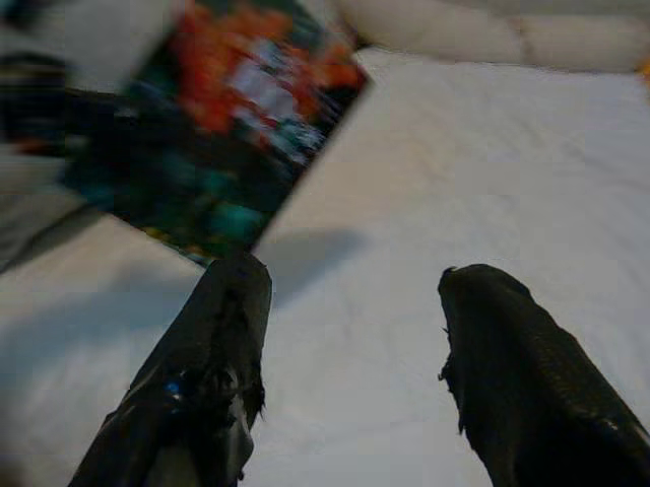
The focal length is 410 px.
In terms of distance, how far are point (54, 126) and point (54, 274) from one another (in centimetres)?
19.7

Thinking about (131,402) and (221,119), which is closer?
(131,402)

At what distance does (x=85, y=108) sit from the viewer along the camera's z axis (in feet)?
0.89

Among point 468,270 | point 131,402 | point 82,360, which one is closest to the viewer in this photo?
point 131,402

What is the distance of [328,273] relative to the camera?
16.26 inches

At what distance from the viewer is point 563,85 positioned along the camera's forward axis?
33.42 inches

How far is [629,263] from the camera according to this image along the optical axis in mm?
424

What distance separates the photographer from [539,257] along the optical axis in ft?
1.42

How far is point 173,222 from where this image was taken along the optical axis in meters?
0.31

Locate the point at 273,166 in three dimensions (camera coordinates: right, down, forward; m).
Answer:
(-0.039, -0.056, 0.319)

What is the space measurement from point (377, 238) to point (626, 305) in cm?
24.3

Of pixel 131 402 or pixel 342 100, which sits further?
pixel 342 100

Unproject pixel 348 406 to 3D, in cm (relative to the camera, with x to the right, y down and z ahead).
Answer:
(1.9, 12.5, 30.6)

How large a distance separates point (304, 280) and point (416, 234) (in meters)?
0.14

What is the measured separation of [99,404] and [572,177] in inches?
24.02

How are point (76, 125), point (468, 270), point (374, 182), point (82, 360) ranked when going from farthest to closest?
point (374, 182) → point (82, 360) → point (76, 125) → point (468, 270)

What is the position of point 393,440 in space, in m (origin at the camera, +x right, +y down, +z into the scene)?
(0.049, 0.142, 0.286)

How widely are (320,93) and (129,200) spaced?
0.536 feet

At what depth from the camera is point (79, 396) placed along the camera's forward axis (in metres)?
0.32

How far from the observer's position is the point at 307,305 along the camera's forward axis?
0.38 meters

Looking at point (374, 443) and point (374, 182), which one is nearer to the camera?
point (374, 443)

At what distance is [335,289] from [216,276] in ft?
1.04

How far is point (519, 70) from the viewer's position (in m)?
0.91
